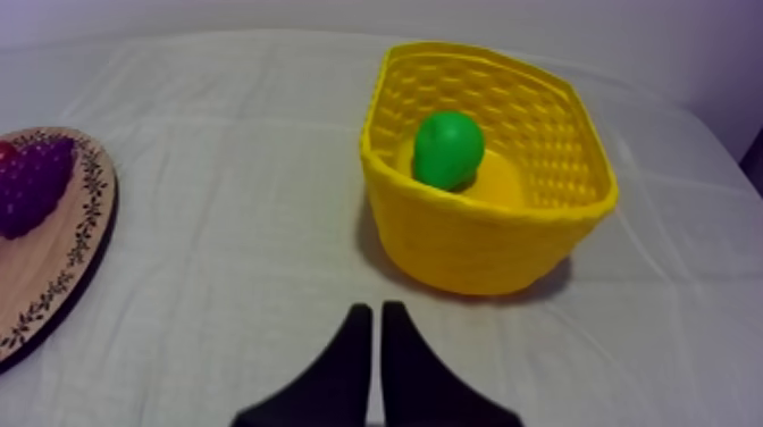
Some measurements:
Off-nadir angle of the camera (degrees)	44 degrees
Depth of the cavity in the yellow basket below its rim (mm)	101 mm
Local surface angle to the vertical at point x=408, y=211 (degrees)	10 degrees
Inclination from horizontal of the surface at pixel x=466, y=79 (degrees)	88 degrees
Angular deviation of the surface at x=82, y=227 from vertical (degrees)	80 degrees
